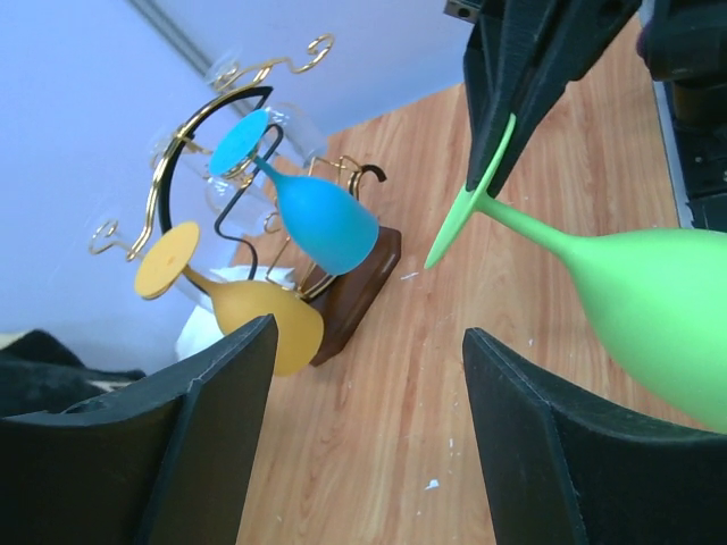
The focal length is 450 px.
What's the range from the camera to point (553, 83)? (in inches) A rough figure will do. about 7 inches
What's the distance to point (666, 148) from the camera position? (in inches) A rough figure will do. about 18 inches
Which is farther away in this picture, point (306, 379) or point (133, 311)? point (133, 311)
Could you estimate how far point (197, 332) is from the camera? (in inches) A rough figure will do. about 29 inches
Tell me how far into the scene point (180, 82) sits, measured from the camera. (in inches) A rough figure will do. about 34 inches
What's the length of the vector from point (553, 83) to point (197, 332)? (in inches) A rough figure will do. about 28 inches
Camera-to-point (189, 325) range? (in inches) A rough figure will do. about 30 inches
